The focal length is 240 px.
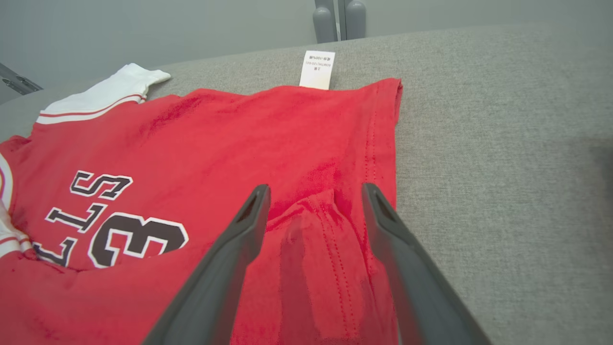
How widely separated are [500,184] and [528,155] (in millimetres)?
31

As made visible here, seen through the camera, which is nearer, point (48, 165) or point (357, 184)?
point (357, 184)

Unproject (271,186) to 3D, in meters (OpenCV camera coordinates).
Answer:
(-0.024, 0.012, 0.169)

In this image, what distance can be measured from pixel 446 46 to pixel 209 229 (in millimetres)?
260

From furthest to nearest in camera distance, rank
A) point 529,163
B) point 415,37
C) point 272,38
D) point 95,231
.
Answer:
point 272,38 → point 415,37 → point 95,231 → point 529,163

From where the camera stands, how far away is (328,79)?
0.661ft

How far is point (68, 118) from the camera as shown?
0.270m

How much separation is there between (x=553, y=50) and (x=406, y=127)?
15.7cm

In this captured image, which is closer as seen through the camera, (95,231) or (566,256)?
(566,256)

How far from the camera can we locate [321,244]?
13.0cm

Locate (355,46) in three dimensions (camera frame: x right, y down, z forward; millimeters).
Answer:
(52, -129, 246)

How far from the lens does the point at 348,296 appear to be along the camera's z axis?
0.399 feet

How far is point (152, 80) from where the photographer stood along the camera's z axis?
0.275m

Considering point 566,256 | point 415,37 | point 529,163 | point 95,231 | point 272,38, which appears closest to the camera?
point 566,256

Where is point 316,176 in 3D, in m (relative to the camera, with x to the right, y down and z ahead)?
(0.008, 0.004, 0.164)

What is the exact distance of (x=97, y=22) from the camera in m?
0.534

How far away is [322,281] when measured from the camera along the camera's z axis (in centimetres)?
12.6

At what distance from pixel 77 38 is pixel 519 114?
2.943ft

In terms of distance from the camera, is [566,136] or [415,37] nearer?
[566,136]

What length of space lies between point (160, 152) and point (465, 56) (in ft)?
0.938

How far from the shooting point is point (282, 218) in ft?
0.477

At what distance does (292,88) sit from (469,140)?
14.2 centimetres

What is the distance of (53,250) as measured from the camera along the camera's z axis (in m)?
0.184
